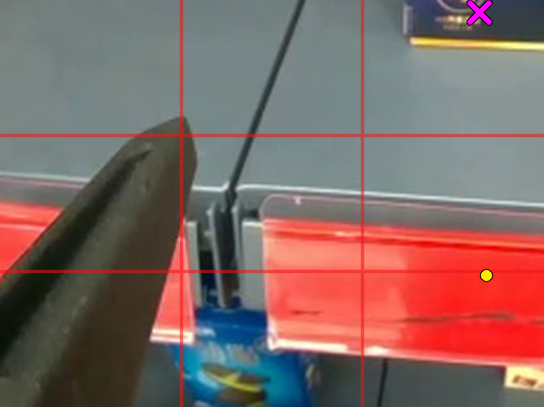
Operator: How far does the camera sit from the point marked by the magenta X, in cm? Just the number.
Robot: 25.1
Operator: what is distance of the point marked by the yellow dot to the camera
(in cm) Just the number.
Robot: 21.2
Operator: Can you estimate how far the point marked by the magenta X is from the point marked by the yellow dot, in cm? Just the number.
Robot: 9.5
